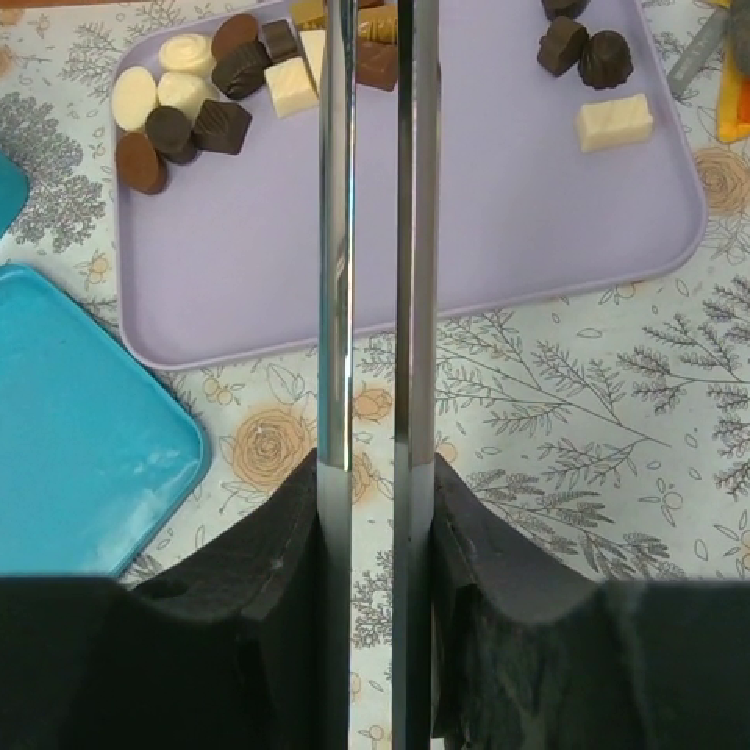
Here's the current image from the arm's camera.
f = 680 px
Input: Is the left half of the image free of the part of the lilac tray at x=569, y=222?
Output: yes
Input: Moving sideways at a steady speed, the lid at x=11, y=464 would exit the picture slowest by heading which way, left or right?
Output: right
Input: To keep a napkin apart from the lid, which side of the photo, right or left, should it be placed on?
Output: right
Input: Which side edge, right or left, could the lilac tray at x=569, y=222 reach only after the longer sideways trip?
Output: left
